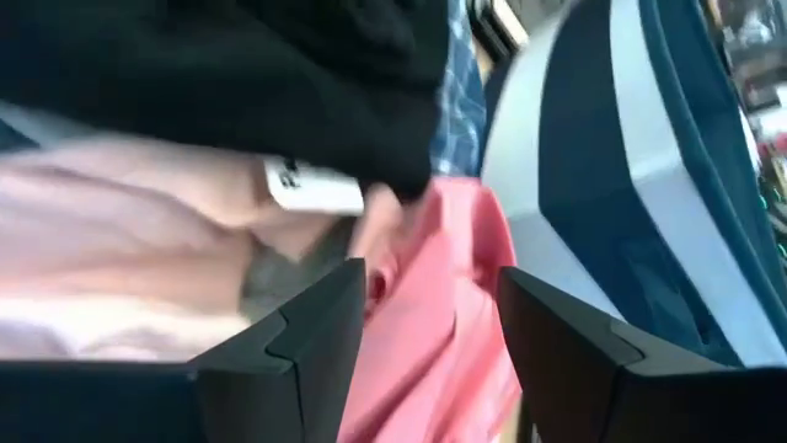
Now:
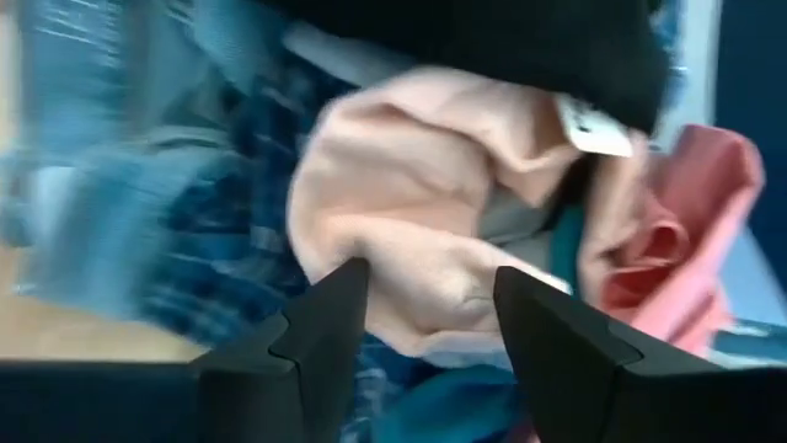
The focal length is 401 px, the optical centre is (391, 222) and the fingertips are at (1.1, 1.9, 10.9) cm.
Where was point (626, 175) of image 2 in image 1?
[372, 225]
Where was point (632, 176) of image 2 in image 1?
[379, 226]
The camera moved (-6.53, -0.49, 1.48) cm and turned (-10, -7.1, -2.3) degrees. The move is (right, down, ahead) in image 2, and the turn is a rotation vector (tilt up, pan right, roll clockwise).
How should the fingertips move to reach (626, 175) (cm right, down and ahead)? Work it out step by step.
Same point in image 1: (372, 225)
Lens distortion: small
Without the rotation = (372, 225) rotated by (10, 7.1, 2.3) degrees = (423, 154)
Shift in x = 423 - 626 = -203 px
Pixels from centre = 423 - 391 = 32 px
Depth = (focal length * move right - pixels from centre * move ahead) / shift = (401 * (-6.53) - 32 * 1.48) / (-203) = (-2618.53 - 47.36) / (-203) = -2665.89 / (-203) = 13.1 cm
Right of the camera = (x - centre x) * depth / focal length = (626 - 391) * 13.1 / 401 = 7.7 cm
Down from the camera = (y - centre y) * depth / focal length = (175 - 222) * 13.1 / 401 = -1.5 cm
Offset = (right, down, depth) - fingertips = (7.7, -1.5, 13.1) - (1.1, 1.9, 10.9) = (6.6, -3.4, 2.2) cm
Between the fingers? no
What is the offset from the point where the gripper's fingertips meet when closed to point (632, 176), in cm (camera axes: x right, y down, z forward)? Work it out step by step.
Same point in image 1: (379, 226)
Lens distortion: small
Without the rotation = (379, 226) rotated by (10, 7.1, 2.3) degrees = (430, 156)
Shift in x = 430 - 632 = -202 px
Pixels from centre = 430 - 391 = 39 px
Depth = (focal length * move right - pixels from centre * move ahead) / shift = (401 * (-6.53) - 39 * 1.48) / (-202) = (-2618.53 - 57.72) / (-202) = -2676.25 / (-202) = 13.2 cm
Right of the camera = (x - centre x) * depth / focal length = (632 - 391) * 13.2 / 401 = 7.9 cm
Down from the camera = (y - centre y) * depth / focal length = (176 - 222) * 13.2 / 401 = -1.5 cm
Offset = (right, down, depth) - fingertips = (7.9, -1.5, 13.2) - (1.1, 1.9, 10.9) = (6.8, -3.4, 2.3) cm
Between the fingers? no
